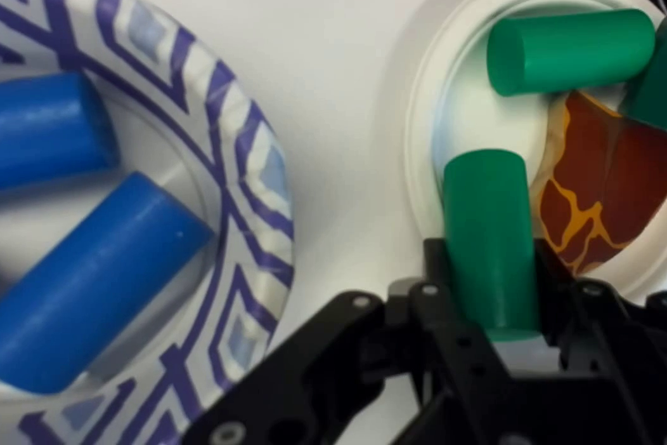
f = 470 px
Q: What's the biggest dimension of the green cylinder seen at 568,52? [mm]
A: About 66 millimeters.
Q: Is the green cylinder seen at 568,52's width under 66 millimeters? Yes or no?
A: Yes.
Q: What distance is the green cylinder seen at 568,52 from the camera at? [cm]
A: I'd estimate 17.4 centimeters.
